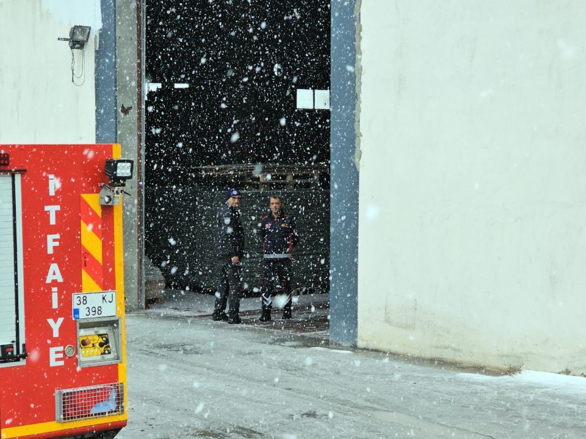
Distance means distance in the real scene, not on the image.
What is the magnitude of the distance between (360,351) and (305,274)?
20.9 ft

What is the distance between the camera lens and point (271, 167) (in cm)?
1678

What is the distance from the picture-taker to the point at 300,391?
856 cm

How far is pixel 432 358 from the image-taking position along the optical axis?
10.1 m

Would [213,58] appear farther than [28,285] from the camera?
Yes

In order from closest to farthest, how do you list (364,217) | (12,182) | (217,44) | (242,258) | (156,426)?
(12,182) < (156,426) < (364,217) < (242,258) < (217,44)

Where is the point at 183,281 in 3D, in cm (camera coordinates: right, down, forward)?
(-219, 125, 1764)

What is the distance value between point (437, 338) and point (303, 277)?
7.13 m

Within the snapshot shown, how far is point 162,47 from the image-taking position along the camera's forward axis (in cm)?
1942

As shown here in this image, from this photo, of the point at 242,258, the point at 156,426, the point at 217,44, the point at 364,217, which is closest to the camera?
the point at 156,426

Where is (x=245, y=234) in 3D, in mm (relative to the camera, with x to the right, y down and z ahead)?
(-871, 275, 16224)

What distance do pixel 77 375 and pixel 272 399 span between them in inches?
133

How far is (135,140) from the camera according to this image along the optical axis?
14296 millimetres

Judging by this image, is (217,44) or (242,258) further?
(217,44)

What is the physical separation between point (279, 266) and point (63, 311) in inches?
331

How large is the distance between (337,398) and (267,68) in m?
14.5

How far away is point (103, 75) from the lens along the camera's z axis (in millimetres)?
14110

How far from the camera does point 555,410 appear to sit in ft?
25.5

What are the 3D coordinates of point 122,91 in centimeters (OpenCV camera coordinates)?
(-273, -205, 1411)

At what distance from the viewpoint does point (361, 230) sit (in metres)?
10.8

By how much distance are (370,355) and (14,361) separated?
6.06m

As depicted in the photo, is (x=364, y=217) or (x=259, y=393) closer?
(x=259, y=393)

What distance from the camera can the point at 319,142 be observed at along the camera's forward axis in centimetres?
2325
